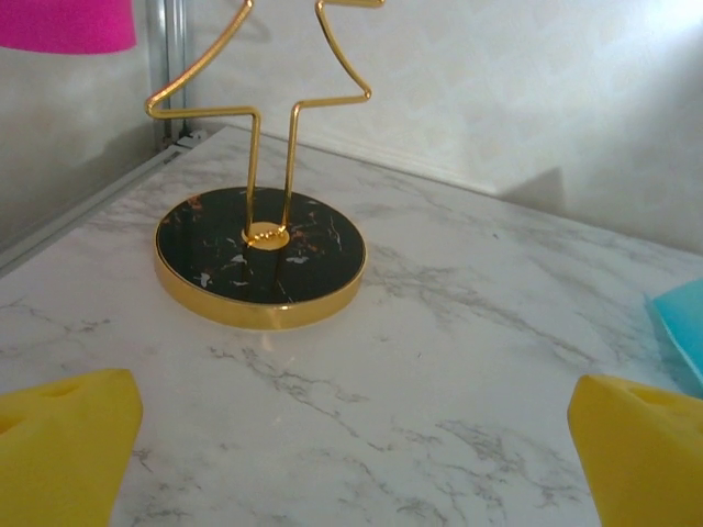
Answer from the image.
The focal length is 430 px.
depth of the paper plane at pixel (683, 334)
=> Approx. 0.32 meters
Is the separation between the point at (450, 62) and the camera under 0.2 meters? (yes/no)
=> No
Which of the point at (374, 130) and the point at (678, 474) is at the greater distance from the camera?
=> The point at (374, 130)
